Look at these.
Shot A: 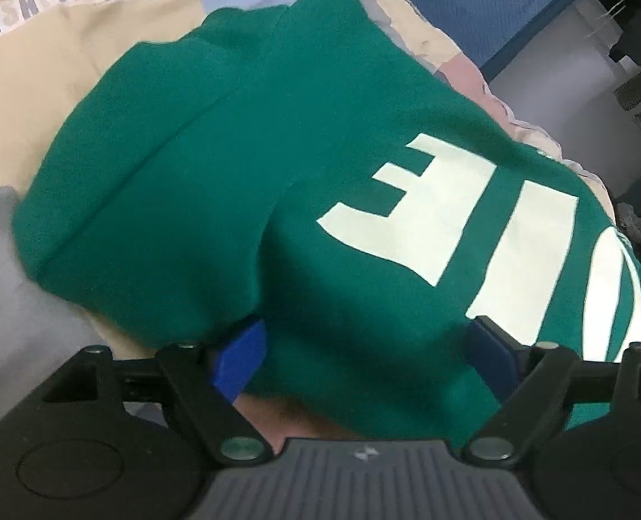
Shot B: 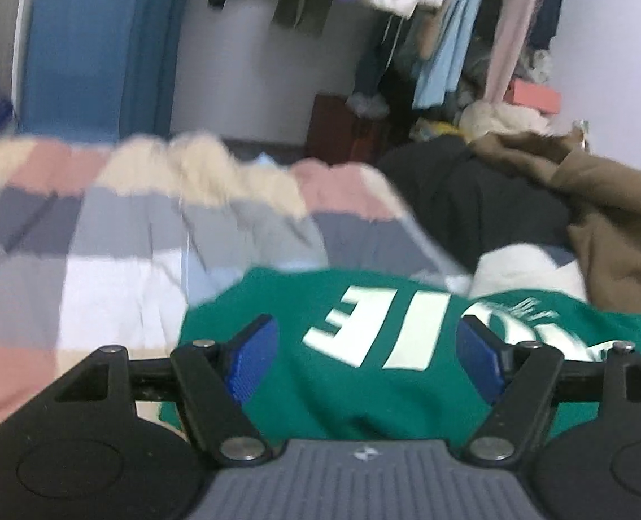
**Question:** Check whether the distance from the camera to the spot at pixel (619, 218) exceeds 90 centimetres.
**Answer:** no

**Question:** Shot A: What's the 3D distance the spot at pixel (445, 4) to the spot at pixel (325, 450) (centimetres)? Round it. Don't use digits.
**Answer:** one hundred thirty-five centimetres

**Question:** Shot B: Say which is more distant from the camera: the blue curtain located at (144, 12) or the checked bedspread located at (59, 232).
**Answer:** the blue curtain

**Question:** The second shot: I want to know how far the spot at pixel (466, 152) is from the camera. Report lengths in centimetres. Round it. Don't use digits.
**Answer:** eighty centimetres

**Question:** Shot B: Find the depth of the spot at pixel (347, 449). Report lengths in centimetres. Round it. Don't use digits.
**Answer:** six centimetres

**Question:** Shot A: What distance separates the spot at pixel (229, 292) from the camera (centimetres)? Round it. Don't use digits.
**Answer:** fourteen centimetres

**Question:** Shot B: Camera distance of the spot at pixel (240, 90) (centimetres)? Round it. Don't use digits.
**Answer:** two hundred twenty-eight centimetres

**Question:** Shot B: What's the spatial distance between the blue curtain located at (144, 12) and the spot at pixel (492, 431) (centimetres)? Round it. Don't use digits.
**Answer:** two hundred twenty-two centimetres

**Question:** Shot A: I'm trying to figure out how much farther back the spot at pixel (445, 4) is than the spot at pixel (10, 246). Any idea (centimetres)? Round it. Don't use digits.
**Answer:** ninety-four centimetres

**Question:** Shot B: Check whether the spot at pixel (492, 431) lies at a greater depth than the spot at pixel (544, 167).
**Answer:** no

